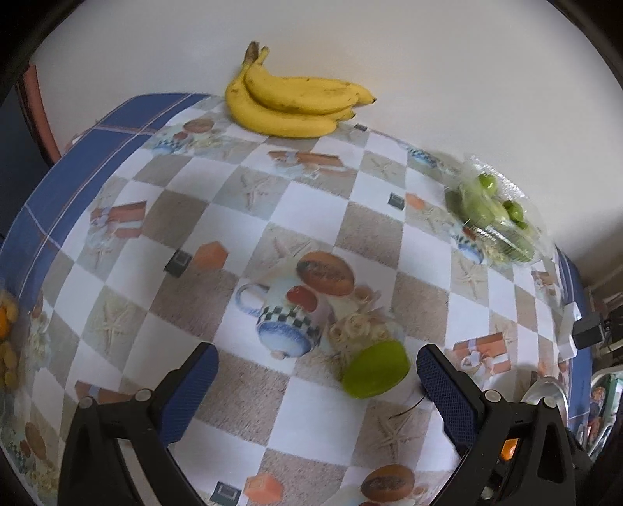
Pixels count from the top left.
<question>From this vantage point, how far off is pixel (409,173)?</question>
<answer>In this image, the depth of pixel (409,173) is roughly 11.8 inches.</answer>
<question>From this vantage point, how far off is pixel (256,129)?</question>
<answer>In this image, the depth of pixel (256,129) is roughly 10.8 inches.</answer>
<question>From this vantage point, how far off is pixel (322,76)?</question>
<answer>In this image, the depth of pixel (322,76) is roughly 11.0 inches.</answer>
